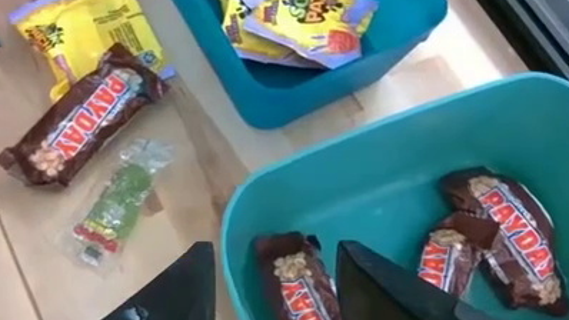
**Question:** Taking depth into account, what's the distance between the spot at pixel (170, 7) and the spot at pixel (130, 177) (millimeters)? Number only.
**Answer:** 125

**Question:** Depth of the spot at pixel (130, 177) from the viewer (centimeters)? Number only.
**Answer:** 27.1

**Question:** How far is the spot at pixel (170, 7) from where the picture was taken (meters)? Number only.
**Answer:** 0.320

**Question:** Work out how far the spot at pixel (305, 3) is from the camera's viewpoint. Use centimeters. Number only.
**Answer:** 30.7

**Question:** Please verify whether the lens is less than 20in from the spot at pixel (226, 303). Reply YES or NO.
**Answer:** YES.

